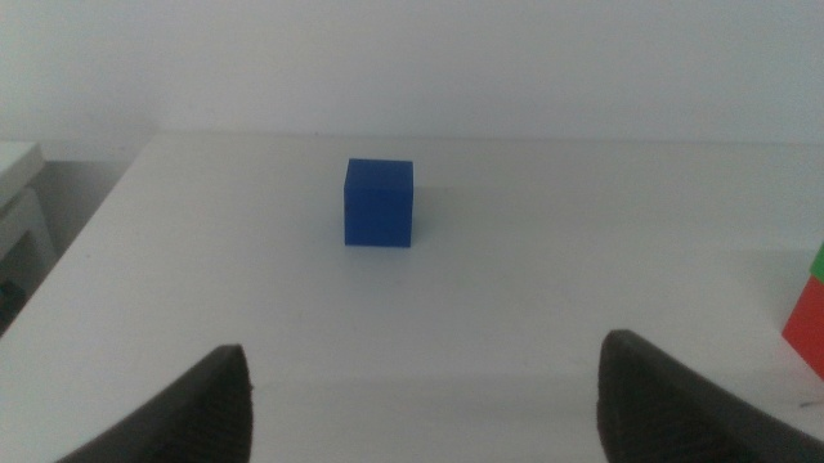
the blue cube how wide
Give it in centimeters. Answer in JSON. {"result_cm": 4.7}
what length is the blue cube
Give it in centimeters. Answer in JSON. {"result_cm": 6.6}
